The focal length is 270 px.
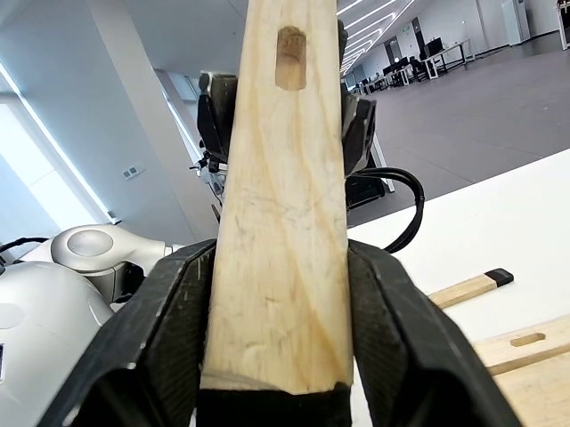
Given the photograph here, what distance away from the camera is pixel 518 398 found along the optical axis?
25.3 centimetres

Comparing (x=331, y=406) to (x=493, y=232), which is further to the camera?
(x=493, y=232)

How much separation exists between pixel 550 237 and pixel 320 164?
1.565 ft

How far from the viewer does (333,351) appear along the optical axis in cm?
7.1

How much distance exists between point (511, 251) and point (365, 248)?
450 mm

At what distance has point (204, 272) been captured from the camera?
0.08 m

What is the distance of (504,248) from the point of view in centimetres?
41.2

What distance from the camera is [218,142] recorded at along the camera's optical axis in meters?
0.12

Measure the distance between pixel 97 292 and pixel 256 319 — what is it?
23.9 cm

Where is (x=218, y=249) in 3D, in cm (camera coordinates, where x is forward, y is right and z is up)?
(8.2, -1.9, -0.6)

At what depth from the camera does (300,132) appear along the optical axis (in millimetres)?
95

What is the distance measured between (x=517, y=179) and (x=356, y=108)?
1.994 feet

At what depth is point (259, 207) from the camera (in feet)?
0.28

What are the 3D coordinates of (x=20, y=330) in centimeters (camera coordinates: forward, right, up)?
(18.0, -17.7, -6.8)

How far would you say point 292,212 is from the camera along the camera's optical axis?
8.5 centimetres

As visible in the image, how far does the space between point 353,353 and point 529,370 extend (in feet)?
1.00

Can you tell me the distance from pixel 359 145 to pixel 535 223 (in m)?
0.47

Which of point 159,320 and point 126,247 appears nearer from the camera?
point 159,320

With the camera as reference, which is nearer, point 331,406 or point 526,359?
point 331,406

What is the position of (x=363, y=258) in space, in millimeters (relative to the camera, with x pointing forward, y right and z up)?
(74, 22, -8)

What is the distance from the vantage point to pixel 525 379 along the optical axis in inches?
10.27

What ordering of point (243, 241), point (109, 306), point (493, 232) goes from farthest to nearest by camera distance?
point (493, 232), point (109, 306), point (243, 241)

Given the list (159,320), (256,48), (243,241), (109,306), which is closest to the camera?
(159,320)
